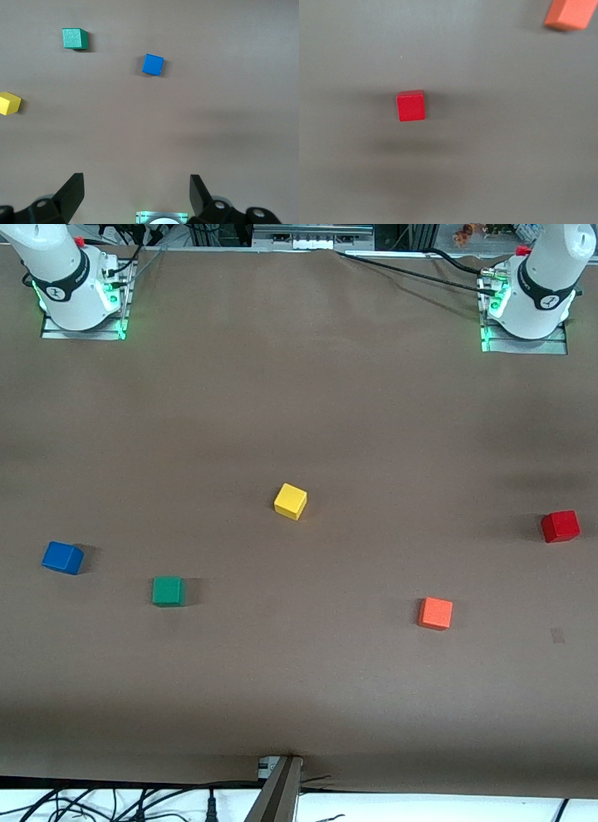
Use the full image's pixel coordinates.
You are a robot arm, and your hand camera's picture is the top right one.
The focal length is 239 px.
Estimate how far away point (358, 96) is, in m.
0.487
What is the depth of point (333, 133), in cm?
51.8
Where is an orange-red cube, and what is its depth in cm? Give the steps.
Position in the image: (572, 9)
Edge pixels: (552, 2), (591, 18)
Size in the image = √((591 − 552)² + (18 − 2)²) = 42 px
Actual size ≈ 6.9 cm
Distance from the camera = focal length × actual size ÷ size in the image = 239 × 6.9 ÷ 42 = 39.3 cm
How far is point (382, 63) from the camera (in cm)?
46.2
